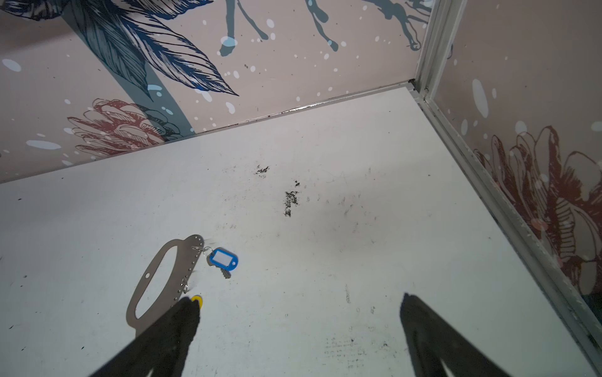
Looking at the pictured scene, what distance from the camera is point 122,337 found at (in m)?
0.299

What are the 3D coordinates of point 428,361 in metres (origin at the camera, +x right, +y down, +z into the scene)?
(0.048, 0.062, 0.079)

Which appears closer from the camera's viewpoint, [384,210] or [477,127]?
[384,210]

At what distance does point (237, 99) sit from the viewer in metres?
0.497

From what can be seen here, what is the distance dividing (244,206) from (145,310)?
0.201m

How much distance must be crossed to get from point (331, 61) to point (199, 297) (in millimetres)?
478

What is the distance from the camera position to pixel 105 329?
30.8 centimetres

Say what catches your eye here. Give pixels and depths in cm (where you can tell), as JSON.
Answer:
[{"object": "yellow key", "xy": [197, 299]}, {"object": "blue key", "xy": [223, 259], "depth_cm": 33.0}]

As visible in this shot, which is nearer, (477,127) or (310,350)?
(310,350)

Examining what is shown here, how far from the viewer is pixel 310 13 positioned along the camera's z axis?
387 mm

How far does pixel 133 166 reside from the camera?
0.492m

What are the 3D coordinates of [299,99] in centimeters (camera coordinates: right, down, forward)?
(-0.1, -19.4, 51.2)

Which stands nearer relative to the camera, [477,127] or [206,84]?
[477,127]

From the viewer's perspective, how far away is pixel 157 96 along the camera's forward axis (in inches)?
18.61

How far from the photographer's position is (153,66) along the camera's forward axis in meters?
0.428

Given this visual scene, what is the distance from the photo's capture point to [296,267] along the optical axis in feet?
1.007

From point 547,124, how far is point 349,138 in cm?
26.3

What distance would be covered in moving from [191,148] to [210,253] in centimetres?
26.2
